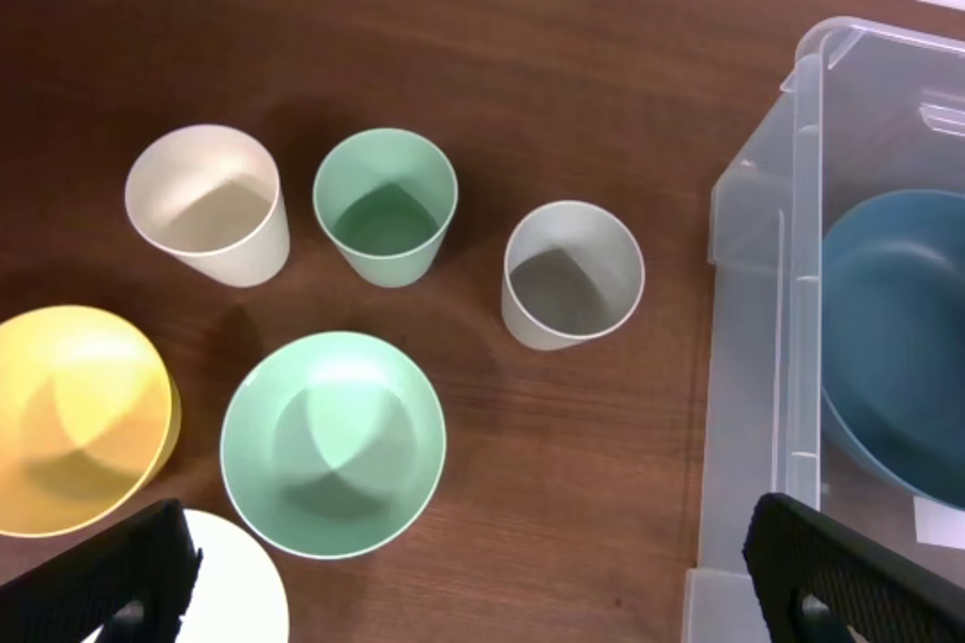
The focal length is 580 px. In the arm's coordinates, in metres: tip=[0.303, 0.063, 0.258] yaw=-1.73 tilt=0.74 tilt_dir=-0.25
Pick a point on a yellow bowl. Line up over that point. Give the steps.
Yellow bowl: at (56, 408)
Where the gripper would land: (437, 501)
Error right in the picture ≈ -0.231 m
Error up in the picture ≈ 0.052 m
Picture right, in the arm's axes = (cos(yaw), sin(yaw)) = (cos(-1.73), sin(-1.73)) = (-0.159, -0.987)
Picture up, in the arm's axes = (-sin(yaw), cos(yaw)) = (0.987, -0.159)
Move = error right × picture right + error up × picture up = -0.231 × (-0.159, -0.987) + 0.052 × (0.987, -0.159) = (0.088, 0.220) m
New position = tip + move = (0.303, 0.063) + (0.088, 0.220) = (0.391, 0.283) m
Length of the move = √(0.088² + 0.220²) = 0.237 m
Lined up to begin with (within 0.02 m)? 0.237 ≥ 0.02, so no
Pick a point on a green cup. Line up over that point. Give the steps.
Green cup: at (335, 438)
Where the gripper would land: (437, 501)
Error right in the picture ≈ -0.065 m
Error up in the picture ≈ 0.037 m
Picture right, in the arm's axes = (cos(yaw), sin(yaw)) = (cos(-1.73), sin(-1.73)) = (-0.159, -0.987)
Picture up, in the arm's axes = (-sin(yaw), cos(yaw)) = (0.987, -0.159)
Move = error right × picture right + error up × picture up = -0.065 × (-0.159, -0.987) + 0.037 × (0.987, -0.159) = (0.047, 0.058) m
New position = tip + move = (0.303, 0.063) + (0.047, 0.058) = (0.350, 0.121) m
Length of the move = √(0.047² + 0.058²) = 0.075 m
Lined up to begin with (within 0.02 m)? 0.075 ≥ 0.02, so no
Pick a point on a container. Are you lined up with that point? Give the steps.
Container: at (910, 109)
Where the gripper would land: (437, 501)
Error right in the picture ≈ 0.271 m
Error up in the picture ≈ 0.224 m
Picture right, in the arm's axes = (cos(yaw), sin(yaw)) = (cos(-1.73), sin(-1.73)) = (-0.159, -0.987)
Picture up, in the arm's axes = (-sin(yaw), cos(yaw)) = (0.987, -0.159)
Move = error right × picture right + error up × picture up = 0.271 × (-0.159, -0.987) + 0.224 × (0.987, -0.159) = (0.178, -0.303) m
New position = tip + move = (0.303, 0.063) + (0.178, -0.303) = (0.481, -0.240) m
Length of the move = √(0.178² + (-0.303)²) = 0.351 m
Lined up (within 0.02 m)? 0.351 ≥ 0.02, so no
